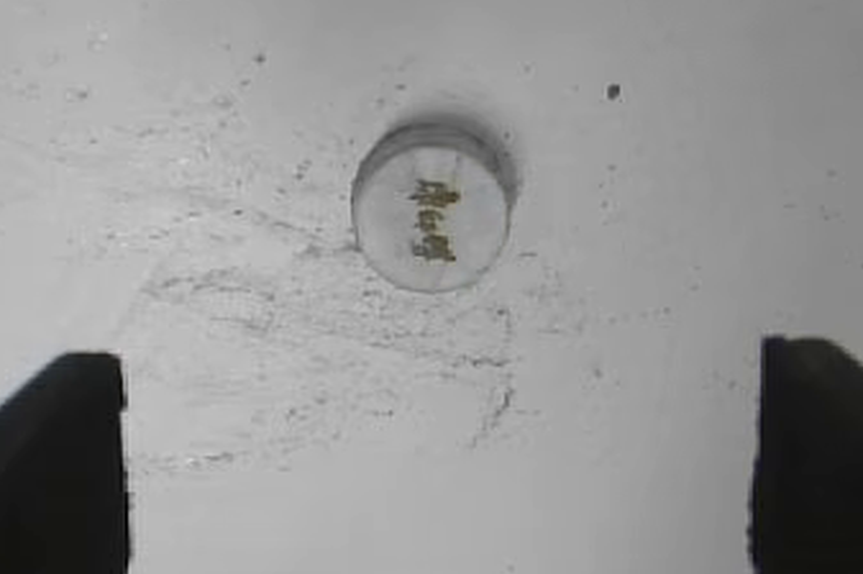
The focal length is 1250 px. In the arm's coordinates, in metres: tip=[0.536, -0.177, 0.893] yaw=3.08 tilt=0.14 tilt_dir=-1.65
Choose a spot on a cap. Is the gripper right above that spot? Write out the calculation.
Cap: at (434, 201)
Spot straight below the gripper: (437, 160)
Gap right in the picture ≈ -0.001 m
Gap up in the picture ≈ -0.007 m
Picture right, in the arm's axes = (cos(yaw), sin(yaw)) = (cos(3.08), sin(3.08)) = (-0.998, 0.062)
Picture up, in the arm's axes = (-sin(yaw), cos(yaw)) = (-0.062, -0.998)
Move = gap right * picture right + gap up * picture up = -0.001 * (-0.998, 0.062) + (-0.007) * (-0.062, -0.998) = (0.001, 0.007) m
Target = tip + move = (0.536, -0.177) + (0.001, 0.007) = (0.537, -0.170) m
Length of the move = sqrt(0.001^2 + 0.007^2) = 0.007 m
Lined up (within 0.02 m)? 0.007 < 0.02, so yes
